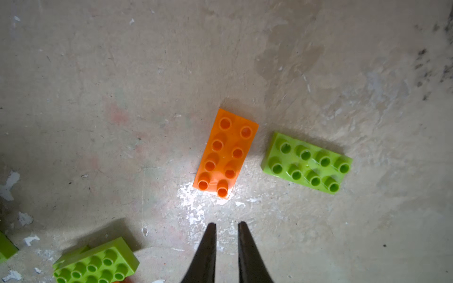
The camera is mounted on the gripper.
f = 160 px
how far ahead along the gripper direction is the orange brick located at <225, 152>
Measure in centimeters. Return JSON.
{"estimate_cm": 4.3}
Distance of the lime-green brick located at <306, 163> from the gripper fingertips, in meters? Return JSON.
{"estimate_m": 0.077}
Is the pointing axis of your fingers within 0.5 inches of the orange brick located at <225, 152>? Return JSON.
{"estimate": false}
